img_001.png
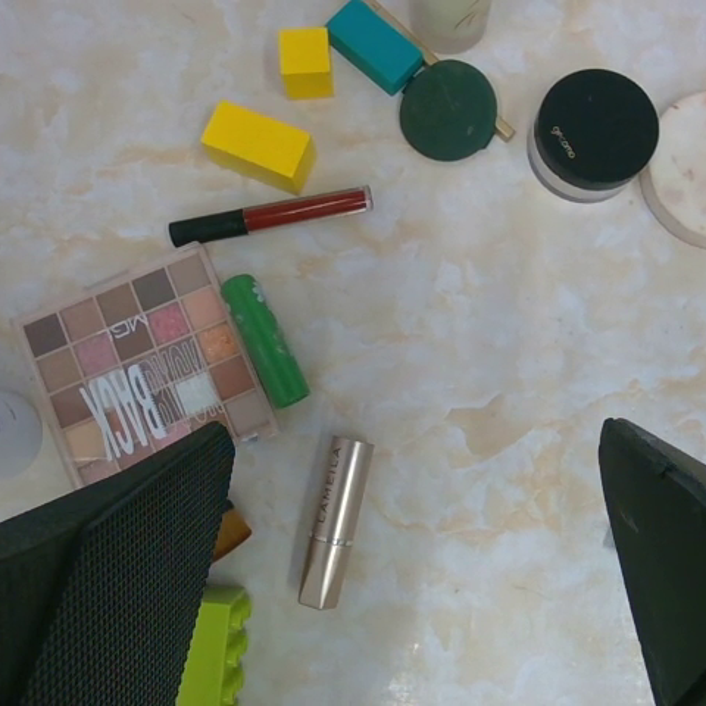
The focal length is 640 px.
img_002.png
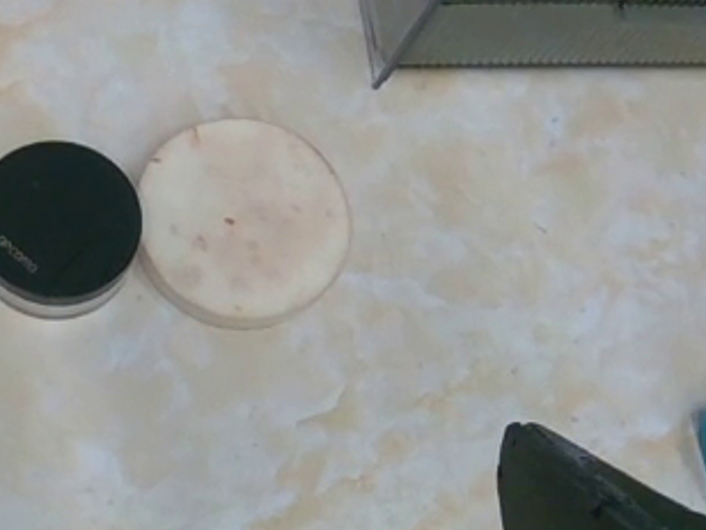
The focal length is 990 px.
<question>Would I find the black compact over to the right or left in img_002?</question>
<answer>left</answer>
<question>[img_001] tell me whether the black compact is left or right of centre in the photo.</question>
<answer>right</answer>
